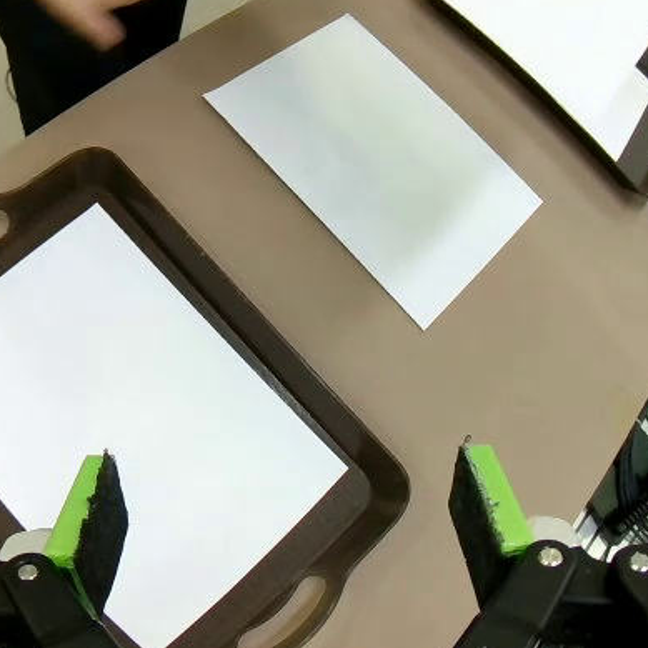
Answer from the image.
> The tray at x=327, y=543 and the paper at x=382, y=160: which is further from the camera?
The farther one is the paper.
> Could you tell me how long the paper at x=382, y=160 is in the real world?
I'd say 29.1 cm.
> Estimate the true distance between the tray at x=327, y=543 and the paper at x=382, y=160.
Around 34.9 cm, point to point.
